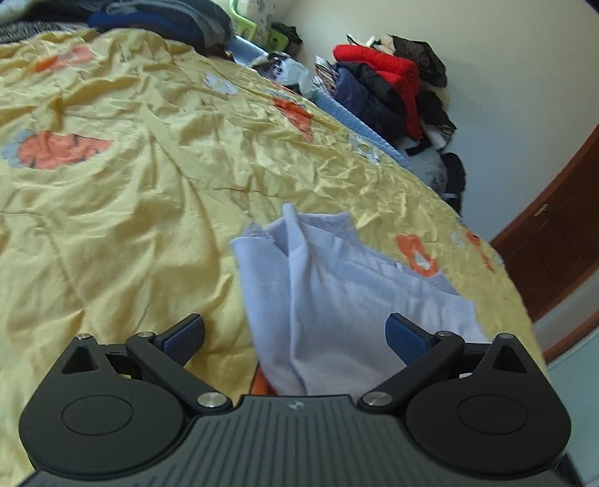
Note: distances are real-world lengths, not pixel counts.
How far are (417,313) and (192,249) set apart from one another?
0.722ft

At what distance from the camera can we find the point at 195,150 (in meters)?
0.226

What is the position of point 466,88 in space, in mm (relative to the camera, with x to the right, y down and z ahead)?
(1229, -1138, 1574)

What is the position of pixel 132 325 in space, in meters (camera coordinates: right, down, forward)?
(-0.083, 0.041, 0.118)

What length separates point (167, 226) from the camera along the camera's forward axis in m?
0.168

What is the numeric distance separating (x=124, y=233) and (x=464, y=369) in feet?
0.589

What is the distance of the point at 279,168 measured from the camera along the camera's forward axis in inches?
10.82

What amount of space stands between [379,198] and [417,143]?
1.375 metres

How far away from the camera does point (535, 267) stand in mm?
1672

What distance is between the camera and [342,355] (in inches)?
6.69

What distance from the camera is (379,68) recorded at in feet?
4.196

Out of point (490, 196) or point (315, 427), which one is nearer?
point (315, 427)

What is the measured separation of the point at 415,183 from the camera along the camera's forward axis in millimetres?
639

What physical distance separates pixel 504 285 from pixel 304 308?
71.9 cm

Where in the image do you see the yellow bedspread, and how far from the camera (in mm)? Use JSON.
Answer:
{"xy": [129, 224], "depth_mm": 149}

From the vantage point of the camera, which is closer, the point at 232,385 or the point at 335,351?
the point at 232,385

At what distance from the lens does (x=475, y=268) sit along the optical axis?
0.527 m

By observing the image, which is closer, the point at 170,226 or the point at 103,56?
the point at 170,226
